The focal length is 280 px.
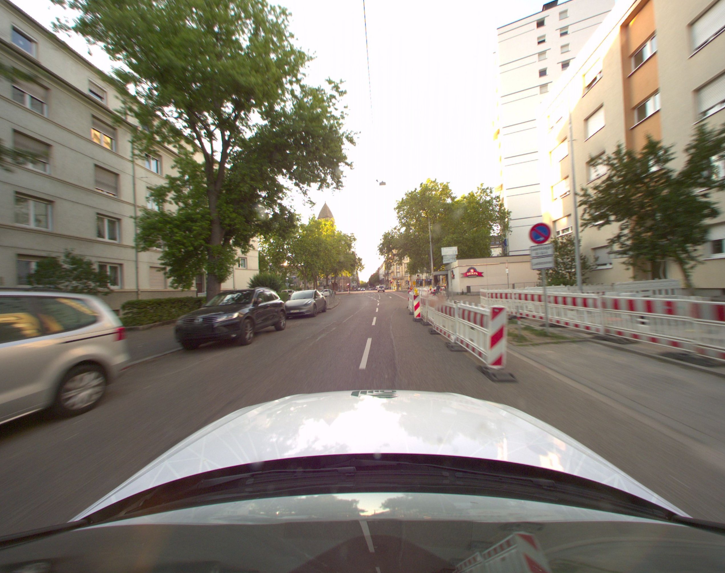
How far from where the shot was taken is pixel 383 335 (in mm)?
8849

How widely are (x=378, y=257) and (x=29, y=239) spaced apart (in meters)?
44.7

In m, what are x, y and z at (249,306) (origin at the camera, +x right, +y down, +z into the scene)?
(-3.54, 0.61, 8.82)

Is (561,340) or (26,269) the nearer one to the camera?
(561,340)

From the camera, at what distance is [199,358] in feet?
23.2

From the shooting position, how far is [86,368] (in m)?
3.90

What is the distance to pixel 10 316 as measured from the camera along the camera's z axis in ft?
14.3

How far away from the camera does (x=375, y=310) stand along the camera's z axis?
59.8ft

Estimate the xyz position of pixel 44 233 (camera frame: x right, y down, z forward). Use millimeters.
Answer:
(-16464, -2690, 14772)

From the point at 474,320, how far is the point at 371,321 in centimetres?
726

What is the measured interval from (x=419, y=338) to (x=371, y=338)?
4.78 feet

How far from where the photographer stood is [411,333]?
9.15 m

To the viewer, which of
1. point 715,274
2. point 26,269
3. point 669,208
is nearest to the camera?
point 669,208

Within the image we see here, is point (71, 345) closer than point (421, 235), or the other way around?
point (71, 345)

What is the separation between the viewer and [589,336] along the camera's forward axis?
701 centimetres

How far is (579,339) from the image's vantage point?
688 centimetres

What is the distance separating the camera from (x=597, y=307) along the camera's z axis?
665 centimetres

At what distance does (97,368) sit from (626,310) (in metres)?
9.86

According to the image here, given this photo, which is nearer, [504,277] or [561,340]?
[561,340]

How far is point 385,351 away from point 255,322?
450cm

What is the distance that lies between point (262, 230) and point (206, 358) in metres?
11.5

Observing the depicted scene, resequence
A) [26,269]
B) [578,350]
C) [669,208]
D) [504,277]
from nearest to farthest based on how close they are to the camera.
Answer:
[578,350] < [669,208] < [26,269] < [504,277]

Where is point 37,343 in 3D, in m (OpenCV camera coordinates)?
(-3.84, 0.67, 3.39)
